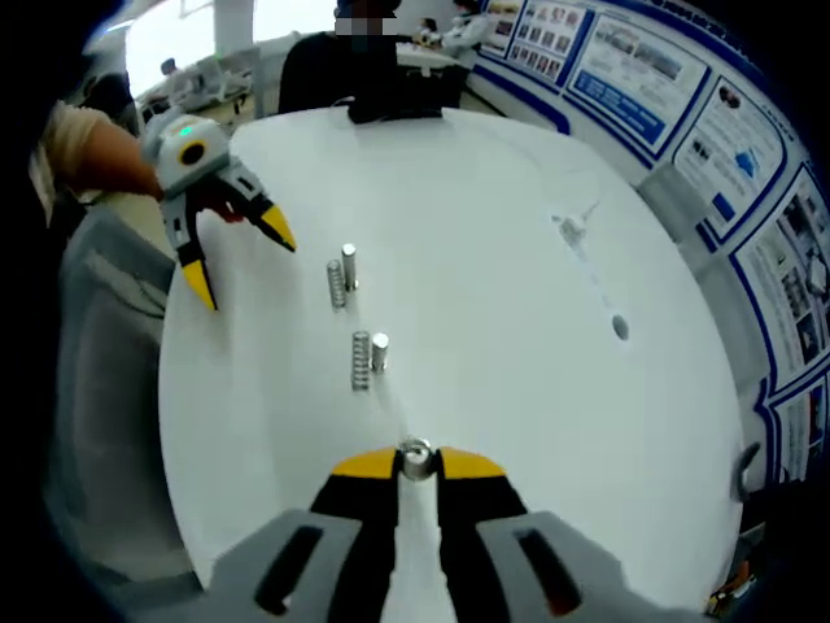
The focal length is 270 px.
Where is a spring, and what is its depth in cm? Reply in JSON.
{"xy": [361, 356], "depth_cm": 24.5}
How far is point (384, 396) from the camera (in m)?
0.233
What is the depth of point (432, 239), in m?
0.329
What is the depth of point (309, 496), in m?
0.180
